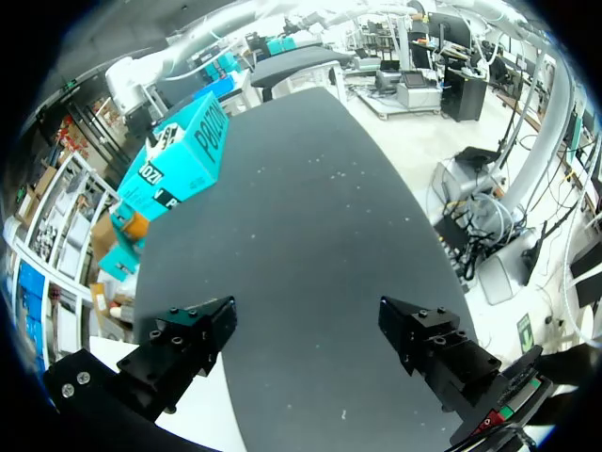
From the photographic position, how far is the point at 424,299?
22.5 centimetres

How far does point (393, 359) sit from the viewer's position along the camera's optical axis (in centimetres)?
19.8

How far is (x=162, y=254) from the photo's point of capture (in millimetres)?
397

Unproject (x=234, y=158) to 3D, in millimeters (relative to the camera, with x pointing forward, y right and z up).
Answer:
(495, -197, 199)

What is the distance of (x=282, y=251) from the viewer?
316 mm

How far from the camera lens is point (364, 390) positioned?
0.186m

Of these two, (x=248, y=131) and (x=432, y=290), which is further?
(x=248, y=131)

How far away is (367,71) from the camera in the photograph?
228.5cm

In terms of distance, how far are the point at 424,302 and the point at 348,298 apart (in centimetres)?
10.8

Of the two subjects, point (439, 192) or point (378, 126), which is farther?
point (378, 126)

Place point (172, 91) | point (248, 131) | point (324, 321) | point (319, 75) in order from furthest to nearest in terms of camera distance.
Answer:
point (319, 75) → point (172, 91) → point (248, 131) → point (324, 321)

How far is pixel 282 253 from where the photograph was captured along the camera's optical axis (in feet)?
1.033

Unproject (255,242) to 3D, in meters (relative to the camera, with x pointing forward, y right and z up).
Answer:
(0.339, -0.089, -0.019)

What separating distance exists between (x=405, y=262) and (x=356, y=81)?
118.00 inches

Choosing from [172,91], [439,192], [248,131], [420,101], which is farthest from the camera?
[420,101]

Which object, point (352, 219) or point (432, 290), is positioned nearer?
point (432, 290)

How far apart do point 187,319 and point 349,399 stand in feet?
0.784

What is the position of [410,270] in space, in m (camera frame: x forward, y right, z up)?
(0.250, 0.146, -0.055)

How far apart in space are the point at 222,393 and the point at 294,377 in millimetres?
124

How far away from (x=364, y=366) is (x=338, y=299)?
0.331ft

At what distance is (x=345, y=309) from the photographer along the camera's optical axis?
0.249 m

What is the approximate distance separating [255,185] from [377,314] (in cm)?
34.1

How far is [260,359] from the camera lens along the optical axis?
0.239 metres
